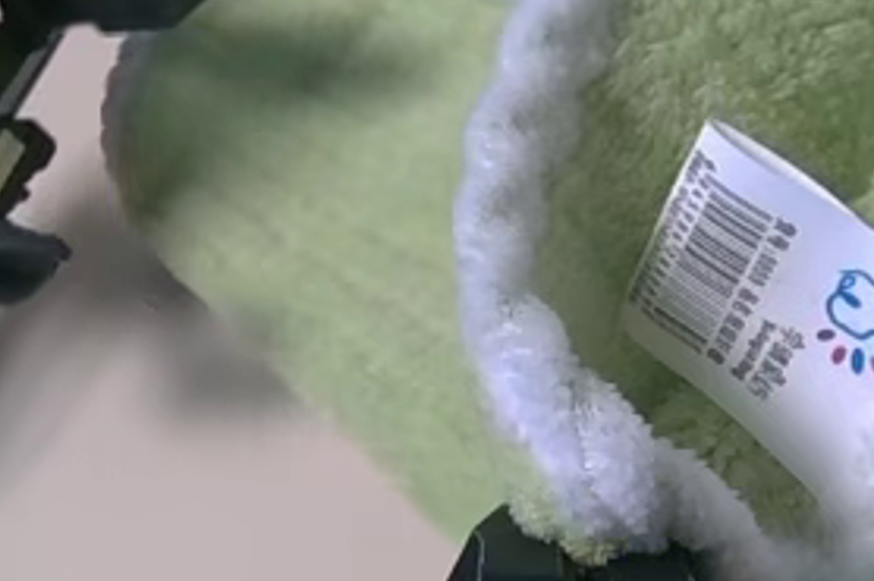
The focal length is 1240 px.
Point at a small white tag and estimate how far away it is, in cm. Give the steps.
Pixel: (771, 296)
Endpoints: (703, 392), (850, 215)
Size in pixels = sqrt((850 - 703)**2 + (392 - 215)**2) = 230 px
Actual size ~ 2.4 cm
Distance from the camera = focal length * actual size / size in pixels = 1240 * 2.4 / 230 = 12.9 cm
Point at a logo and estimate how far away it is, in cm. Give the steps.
Pixel: (853, 309)
Endpoints: (840, 276), (868, 370)
Size in pixels = sqrt((868 - 840)**2 + (370 - 276)**2) = 98 px
Actual size ~ 1.0 cm
Distance from the camera = focal length * actual size / size in pixels = 1240 * 1.0 / 98 = 12.7 cm
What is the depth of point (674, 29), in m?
0.13
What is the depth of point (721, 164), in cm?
13.3
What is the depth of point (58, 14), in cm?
30.6
